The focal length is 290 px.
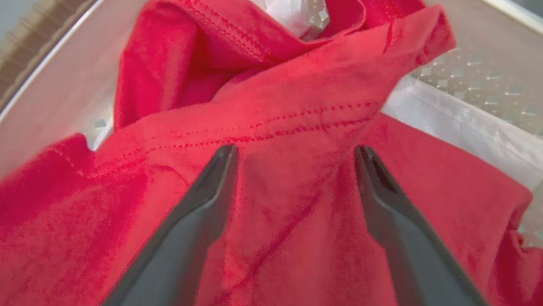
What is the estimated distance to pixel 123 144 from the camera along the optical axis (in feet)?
0.43

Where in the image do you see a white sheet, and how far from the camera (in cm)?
(467,123), 16.4 cm

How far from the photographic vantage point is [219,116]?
0.371 ft

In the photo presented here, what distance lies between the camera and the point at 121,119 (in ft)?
0.45

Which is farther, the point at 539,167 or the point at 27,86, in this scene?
the point at 539,167

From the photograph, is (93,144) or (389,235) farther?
(93,144)

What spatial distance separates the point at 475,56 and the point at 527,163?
0.06m

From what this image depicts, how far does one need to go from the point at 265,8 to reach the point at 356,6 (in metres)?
0.06

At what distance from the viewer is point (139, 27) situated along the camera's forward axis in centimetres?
12.6

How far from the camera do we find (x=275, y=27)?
0.12 m

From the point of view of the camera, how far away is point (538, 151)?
0.465 ft

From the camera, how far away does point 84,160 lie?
13.5 cm

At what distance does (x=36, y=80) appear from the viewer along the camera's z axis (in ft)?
0.37

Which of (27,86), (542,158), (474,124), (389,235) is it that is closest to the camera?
(389,235)

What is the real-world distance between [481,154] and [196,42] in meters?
0.17

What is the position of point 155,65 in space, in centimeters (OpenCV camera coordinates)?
(-5.2, -4.0, 13.2)

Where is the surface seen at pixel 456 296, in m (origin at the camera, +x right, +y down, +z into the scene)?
(0.038, 0.030, 0.058)

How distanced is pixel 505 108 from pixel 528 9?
58 mm
